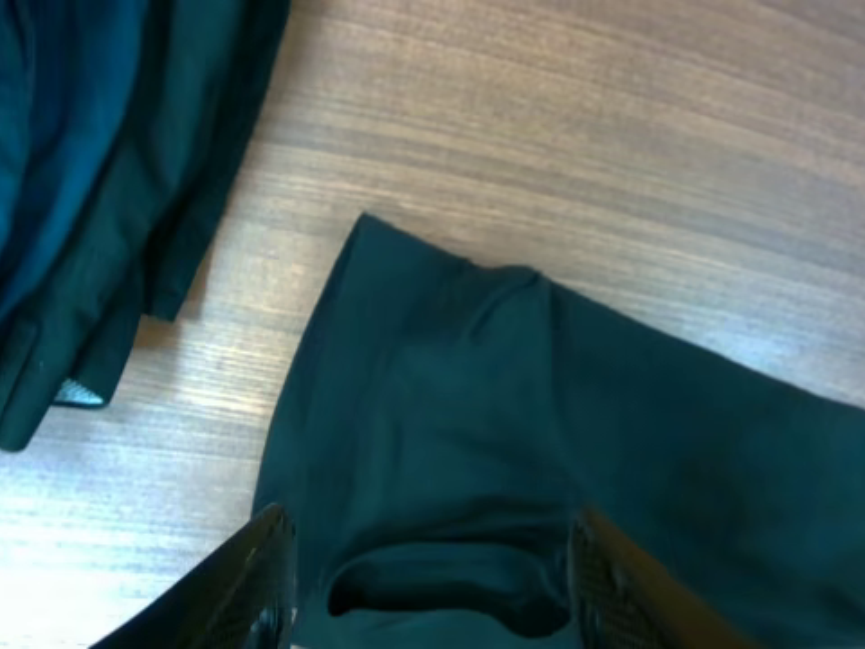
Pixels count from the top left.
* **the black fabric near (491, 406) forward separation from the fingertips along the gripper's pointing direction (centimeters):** 19.1
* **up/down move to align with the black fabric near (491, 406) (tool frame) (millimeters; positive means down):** 104
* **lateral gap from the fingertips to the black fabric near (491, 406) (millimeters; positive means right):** 29
